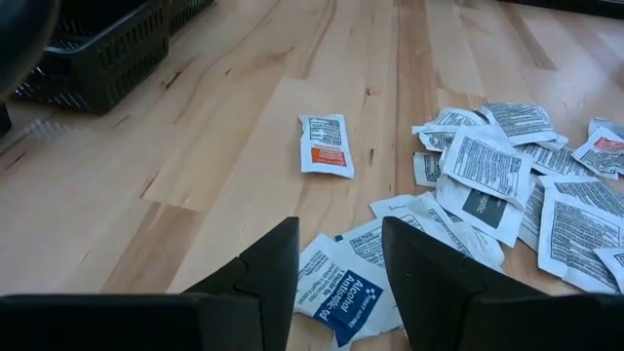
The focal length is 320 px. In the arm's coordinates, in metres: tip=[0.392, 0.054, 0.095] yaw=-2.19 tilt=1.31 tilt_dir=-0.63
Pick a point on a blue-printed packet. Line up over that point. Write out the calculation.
Blue-printed packet: at (347, 294)
Where the gripper would land: (334, 304)
Offset right in the image ≈ 0.006 m
Offset up in the image ≈ 0.004 m
Image right, in the arm's axes = (cos(yaw), sin(yaw)) = (cos(-2.19), sin(-2.19)) = (-0.580, -0.814)
Image up, in the arm's axes = (-sin(yaw), cos(yaw)) = (0.814, -0.580)
Move = offset right · image right + offset up · image up = 0.006 · (-0.580, -0.814) + 0.004 · (0.814, -0.580) = (0.000, -0.007) m
Goal = tip + move = (0.392, 0.054) + (0.000, -0.007) = (0.392, 0.047) m
Distance to move = √(0.000² + (-0.007)²) = 0.007 m
Lined up to begin with (within 0.02 m)? 0.007 < 0.02, so yes
